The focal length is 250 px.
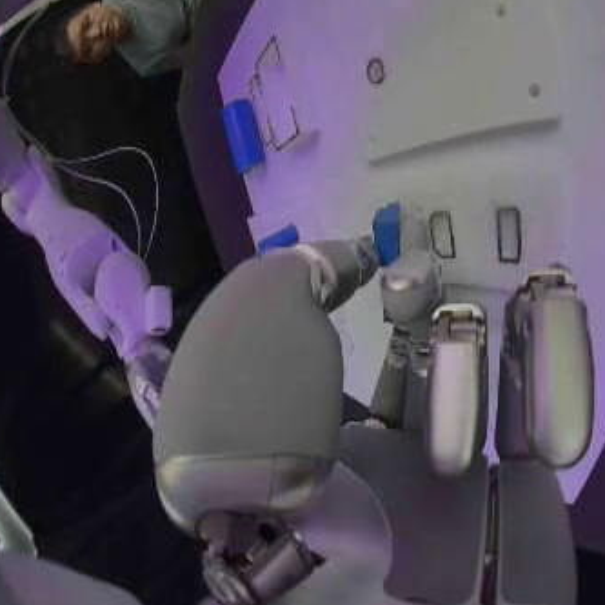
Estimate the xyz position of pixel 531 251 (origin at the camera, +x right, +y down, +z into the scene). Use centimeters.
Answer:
(10.5, -1.8, 8.1)

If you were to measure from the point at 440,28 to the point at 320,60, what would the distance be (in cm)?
9.0

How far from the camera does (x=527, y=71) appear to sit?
2.04 inches

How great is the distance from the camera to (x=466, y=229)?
107 millimetres

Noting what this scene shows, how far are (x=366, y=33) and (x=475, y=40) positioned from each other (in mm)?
64

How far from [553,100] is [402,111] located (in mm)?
77

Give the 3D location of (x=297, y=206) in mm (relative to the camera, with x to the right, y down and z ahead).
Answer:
(-7, -75, 235)

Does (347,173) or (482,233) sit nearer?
(482,233)

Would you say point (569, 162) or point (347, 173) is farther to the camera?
point (347, 173)

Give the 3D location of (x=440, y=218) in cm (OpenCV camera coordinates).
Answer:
(7.4, -3.7, 11.7)

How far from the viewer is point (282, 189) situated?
0.247 m

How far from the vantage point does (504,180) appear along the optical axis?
0.080 m

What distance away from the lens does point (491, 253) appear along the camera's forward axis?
0.099 meters

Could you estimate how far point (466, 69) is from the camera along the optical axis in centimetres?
7.3

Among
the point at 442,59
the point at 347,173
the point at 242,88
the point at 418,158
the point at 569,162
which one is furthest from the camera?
the point at 242,88

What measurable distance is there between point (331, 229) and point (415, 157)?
9.6cm

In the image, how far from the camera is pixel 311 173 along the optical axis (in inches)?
7.89

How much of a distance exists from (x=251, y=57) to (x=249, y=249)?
25.3 centimetres

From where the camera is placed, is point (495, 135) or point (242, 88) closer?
point (495, 135)

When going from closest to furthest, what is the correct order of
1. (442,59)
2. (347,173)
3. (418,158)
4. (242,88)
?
(442,59) → (418,158) → (347,173) → (242,88)

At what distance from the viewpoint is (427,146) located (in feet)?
0.363

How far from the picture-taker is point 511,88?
2.38 inches

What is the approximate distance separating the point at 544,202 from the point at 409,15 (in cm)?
9.8
